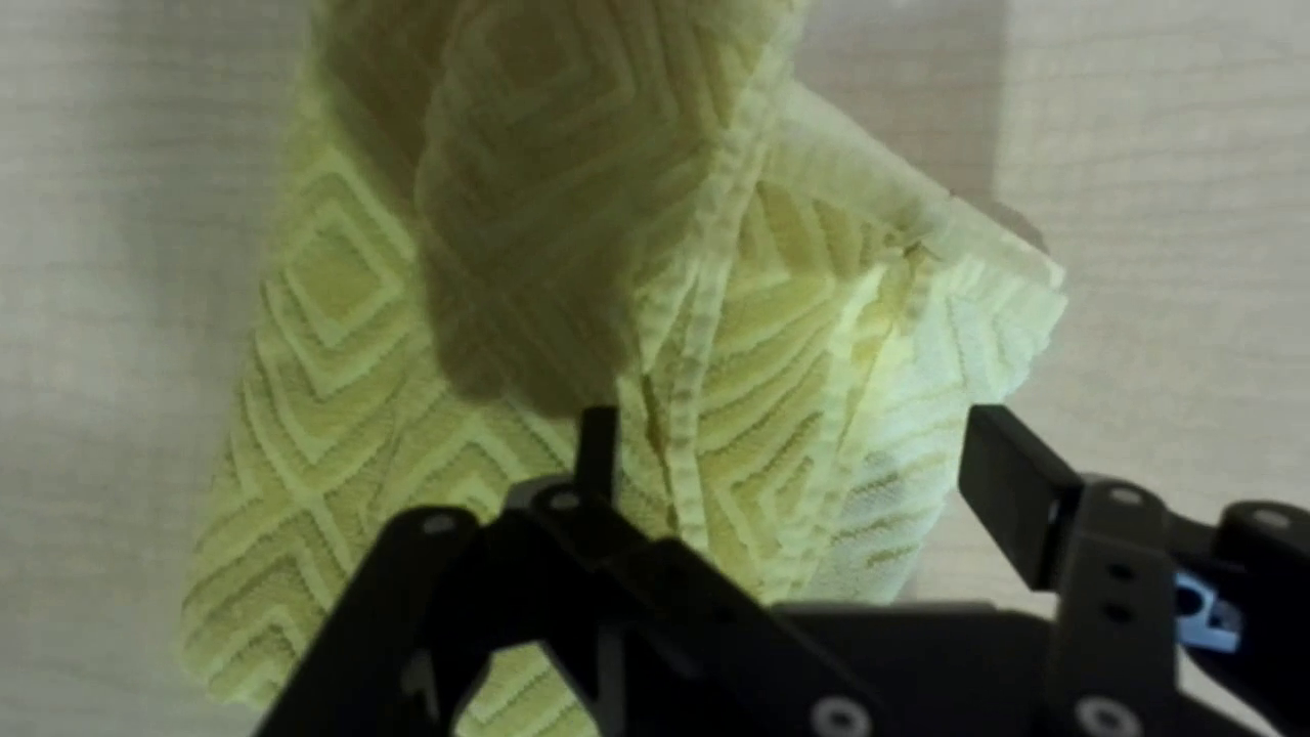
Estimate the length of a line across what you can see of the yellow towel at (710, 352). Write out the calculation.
Real size ≈ 20.2 cm
Edges: (251, 352), (1037, 352)
Size in the image = 1037 - 251 = 786 px
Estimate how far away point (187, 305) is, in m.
0.210
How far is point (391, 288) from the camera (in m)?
0.181
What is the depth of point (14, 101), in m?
0.197
